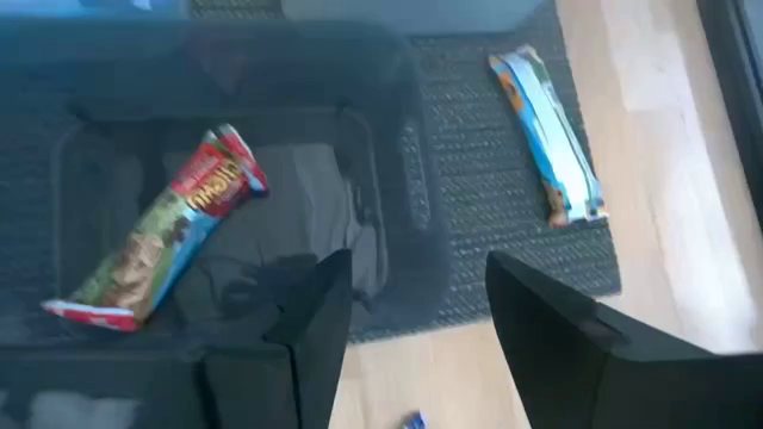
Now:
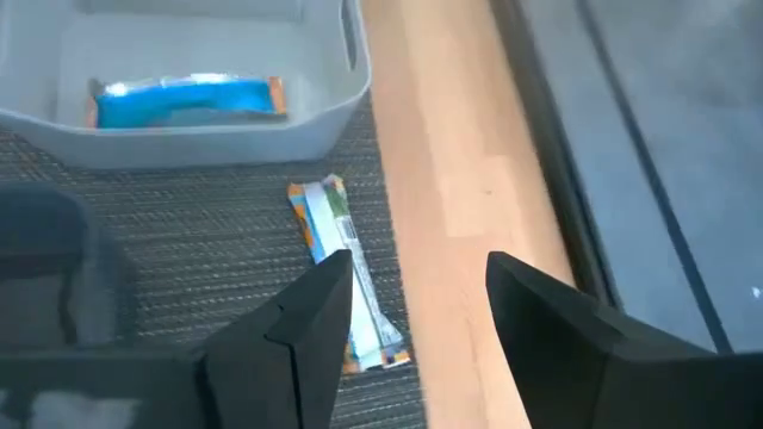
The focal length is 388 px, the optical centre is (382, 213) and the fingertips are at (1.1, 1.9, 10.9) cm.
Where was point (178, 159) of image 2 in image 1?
[410, 22]
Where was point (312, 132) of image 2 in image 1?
out of view
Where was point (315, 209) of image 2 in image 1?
[521, 75]
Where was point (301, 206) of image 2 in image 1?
[505, 74]
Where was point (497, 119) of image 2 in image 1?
out of view
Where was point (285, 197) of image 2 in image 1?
[485, 66]
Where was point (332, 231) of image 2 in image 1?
[540, 96]
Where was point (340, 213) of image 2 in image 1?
[544, 80]
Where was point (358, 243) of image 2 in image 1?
[562, 108]
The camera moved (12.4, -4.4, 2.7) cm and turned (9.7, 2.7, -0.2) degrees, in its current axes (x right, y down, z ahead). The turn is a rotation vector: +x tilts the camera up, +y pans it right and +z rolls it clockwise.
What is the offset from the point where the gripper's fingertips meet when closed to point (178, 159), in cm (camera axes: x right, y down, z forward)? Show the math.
In image 1: (410, 22)
Lens distortion: small
Without the rotation = (410, 22) rotated by (-9.7, -2.7, 0.2) degrees = (391, 98)
Disparity in x = 391 - 178 = 213 px
Pixels from centre = 391 - 382 = 9 px
Depth = (focal length * move right - pixels from centre * move ahead) / disparity = (388 * 12.4 - 9 * 2.7) / 213 = (4811.2 - 24.3) / 213 = 4786.9 / 213 = 22.5 cm
Right of the camera = (x - centre x) * depth / focal length = (178 - 382) * 22.5 / 388 = -11.8 cm
Down from the camera = (y - centre y) * depth / focal length = (159 - 213) * 22.5 / 388 = -3.1 cm
Offset = (right, down, depth) - fingertips = (-11.8, -3.1, 22.5) - (1.1, 1.9, 10.9) = (-12.9, -5.0, 11.6) cm
Between the fingers? no
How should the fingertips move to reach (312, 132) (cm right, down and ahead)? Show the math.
In image 1: out of view, so can't triangulate
Depth ~ 22.6 cm
Right of the camera = (x - centre x) * depth / focal length = (312 - 382) * 22.6 / 388 = -4.1 cm
Down from the camera = (y - centre y) * depth / focal length = (132 - 213) * 22.6 / 388 = -4.7 cm
Offset = (right, down, depth) - fingertips = (-4.1, -4.7, 22.6) - (1.1, 1.9, 10.9) = (-5.2, -6.6, 11.7) cm
Between the fingers? no
